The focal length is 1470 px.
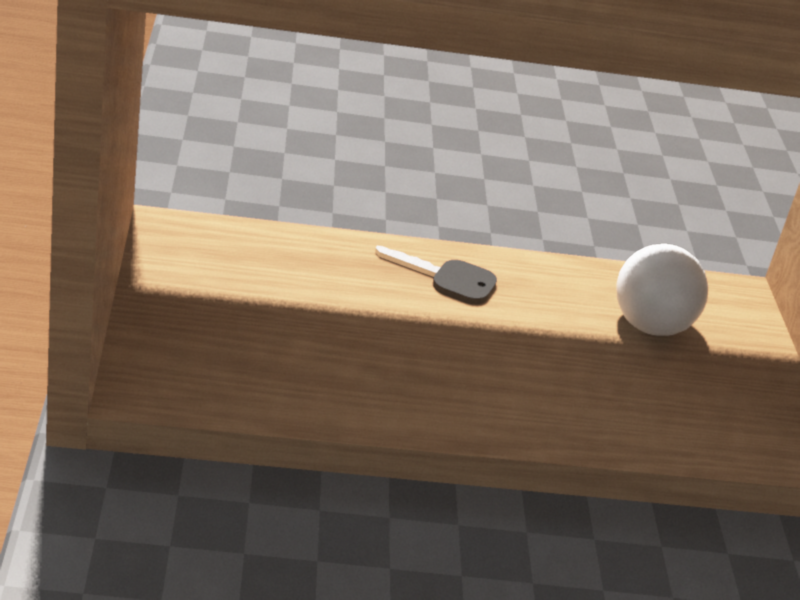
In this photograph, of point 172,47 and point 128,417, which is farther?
point 172,47

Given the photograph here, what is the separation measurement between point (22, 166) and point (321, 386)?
1.702 m

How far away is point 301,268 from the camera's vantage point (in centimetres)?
66.6

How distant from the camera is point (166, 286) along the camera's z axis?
2.095 ft

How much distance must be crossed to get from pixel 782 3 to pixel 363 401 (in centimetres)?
22.3

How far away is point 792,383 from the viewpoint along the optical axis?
65.3 cm

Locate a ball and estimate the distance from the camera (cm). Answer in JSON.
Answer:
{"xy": [662, 290], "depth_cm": 64.0}

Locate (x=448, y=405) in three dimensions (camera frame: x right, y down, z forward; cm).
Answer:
(2.0, 4.3, 60.2)

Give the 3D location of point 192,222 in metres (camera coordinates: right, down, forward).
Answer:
(-0.096, -0.036, 0.683)

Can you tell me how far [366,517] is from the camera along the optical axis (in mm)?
563

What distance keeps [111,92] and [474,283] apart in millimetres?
218

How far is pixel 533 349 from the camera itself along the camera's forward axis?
643mm

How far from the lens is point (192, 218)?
2.249 ft

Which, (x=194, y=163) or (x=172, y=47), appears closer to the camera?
(x=194, y=163)

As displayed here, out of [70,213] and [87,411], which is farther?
[87,411]

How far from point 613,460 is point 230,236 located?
20.8 centimetres

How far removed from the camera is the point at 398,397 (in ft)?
1.972

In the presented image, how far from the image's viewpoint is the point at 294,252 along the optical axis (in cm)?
67.6
